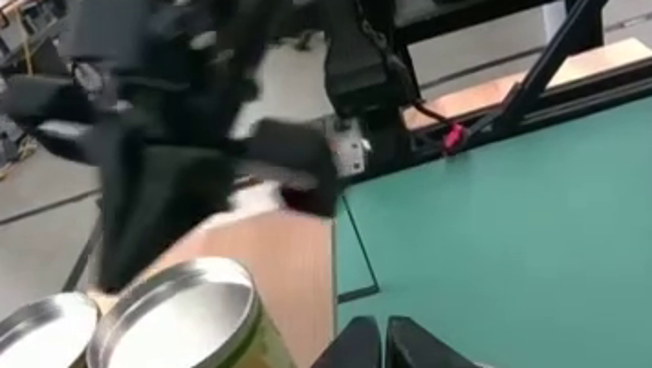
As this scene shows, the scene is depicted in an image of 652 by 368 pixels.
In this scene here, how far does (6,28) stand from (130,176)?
15.856 ft

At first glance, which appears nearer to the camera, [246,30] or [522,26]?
[246,30]

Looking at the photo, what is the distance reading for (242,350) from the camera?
201 mm

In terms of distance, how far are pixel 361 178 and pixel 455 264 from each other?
215 millimetres

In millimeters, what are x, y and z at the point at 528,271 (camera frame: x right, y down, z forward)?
(180, 78, 521)

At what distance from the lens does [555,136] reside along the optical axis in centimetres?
67.9

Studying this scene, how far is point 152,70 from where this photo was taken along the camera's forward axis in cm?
26.3

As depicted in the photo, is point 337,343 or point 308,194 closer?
point 337,343

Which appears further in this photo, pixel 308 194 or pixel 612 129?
pixel 612 129

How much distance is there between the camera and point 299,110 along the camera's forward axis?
109.59 inches

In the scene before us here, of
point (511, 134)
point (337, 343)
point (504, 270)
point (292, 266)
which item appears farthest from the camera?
point (511, 134)

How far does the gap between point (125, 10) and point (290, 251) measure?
0.199 meters

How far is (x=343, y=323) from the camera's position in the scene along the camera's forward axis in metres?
0.541

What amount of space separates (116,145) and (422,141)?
0.501m

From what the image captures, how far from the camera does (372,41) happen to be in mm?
654

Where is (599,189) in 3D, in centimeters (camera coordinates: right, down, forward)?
(26.7, 0.6, 57.9)

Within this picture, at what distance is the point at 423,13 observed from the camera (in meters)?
1.033

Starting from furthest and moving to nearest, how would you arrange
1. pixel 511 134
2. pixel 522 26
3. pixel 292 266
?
pixel 522 26 → pixel 511 134 → pixel 292 266

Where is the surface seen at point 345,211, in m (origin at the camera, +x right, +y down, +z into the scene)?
(0.022, 0.033, 0.690)

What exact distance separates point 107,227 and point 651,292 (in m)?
0.405

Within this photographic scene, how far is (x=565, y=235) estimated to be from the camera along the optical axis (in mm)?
544

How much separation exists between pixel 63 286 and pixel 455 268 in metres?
2.303

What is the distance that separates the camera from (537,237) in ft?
1.816
